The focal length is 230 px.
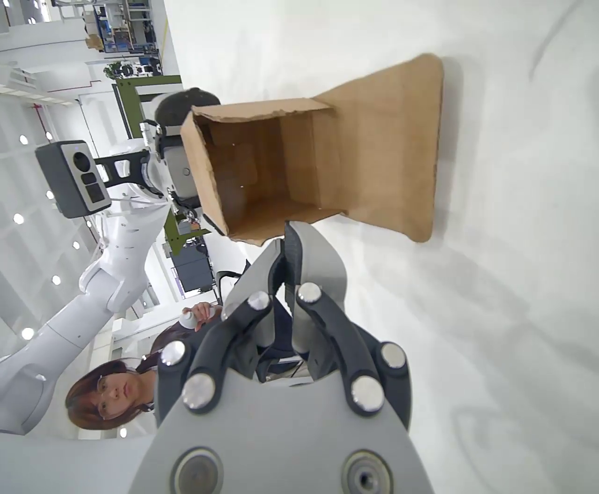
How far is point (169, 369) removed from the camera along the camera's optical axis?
0.215 feet

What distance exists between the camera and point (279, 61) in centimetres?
16.7

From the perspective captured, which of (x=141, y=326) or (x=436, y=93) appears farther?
(x=141, y=326)

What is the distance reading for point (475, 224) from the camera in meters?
0.086

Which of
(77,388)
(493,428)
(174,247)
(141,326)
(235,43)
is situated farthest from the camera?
(141,326)

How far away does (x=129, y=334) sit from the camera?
5218 mm

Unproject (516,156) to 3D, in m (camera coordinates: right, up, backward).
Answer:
(0.075, 0.027, -0.067)

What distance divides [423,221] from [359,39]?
9.4cm

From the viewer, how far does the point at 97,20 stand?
376.0cm

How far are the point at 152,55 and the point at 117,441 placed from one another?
5806 mm

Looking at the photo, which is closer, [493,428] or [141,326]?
[493,428]

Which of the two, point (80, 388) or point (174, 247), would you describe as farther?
point (174, 247)

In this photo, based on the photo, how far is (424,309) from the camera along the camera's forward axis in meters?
0.124

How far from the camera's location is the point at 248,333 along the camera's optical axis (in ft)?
0.256

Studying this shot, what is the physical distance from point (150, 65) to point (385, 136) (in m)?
5.847

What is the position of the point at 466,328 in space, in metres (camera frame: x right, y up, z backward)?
(0.087, -0.045, -0.104)

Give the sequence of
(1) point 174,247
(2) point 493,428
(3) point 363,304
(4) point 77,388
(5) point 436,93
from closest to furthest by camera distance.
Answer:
1. (5) point 436,93
2. (2) point 493,428
3. (3) point 363,304
4. (4) point 77,388
5. (1) point 174,247

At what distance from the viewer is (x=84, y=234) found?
5646mm

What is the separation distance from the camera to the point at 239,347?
7.4 cm

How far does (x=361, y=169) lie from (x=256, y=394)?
11.6 cm

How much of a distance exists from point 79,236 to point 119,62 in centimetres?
426.4

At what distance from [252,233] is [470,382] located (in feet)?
0.495

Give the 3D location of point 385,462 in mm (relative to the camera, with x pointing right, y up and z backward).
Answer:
(21, -49, -44)
